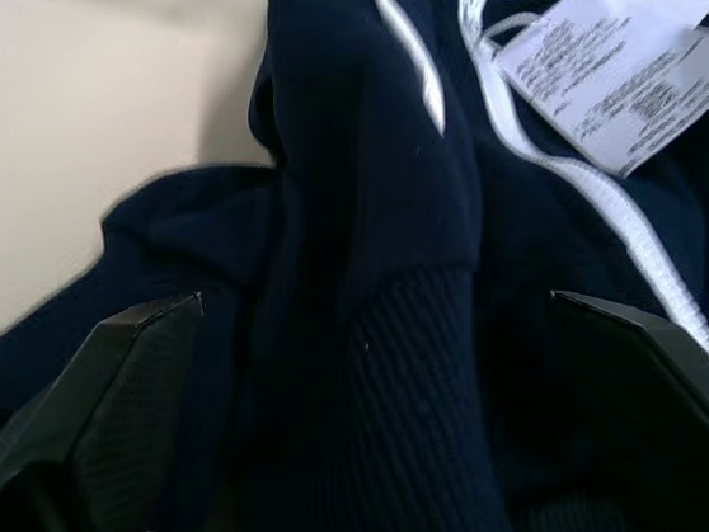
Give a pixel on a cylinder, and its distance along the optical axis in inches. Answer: Not found
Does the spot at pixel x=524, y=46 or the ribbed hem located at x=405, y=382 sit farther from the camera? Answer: The spot at pixel x=524, y=46
